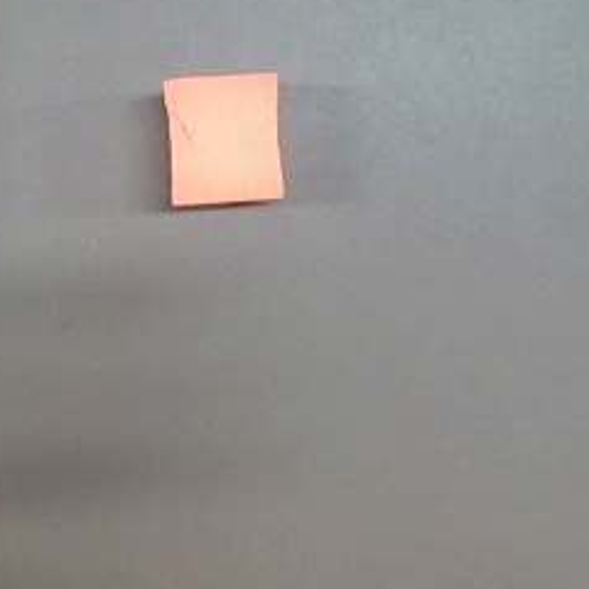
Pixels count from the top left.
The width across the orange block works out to 2.3 inches.
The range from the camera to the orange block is 19.8 inches.
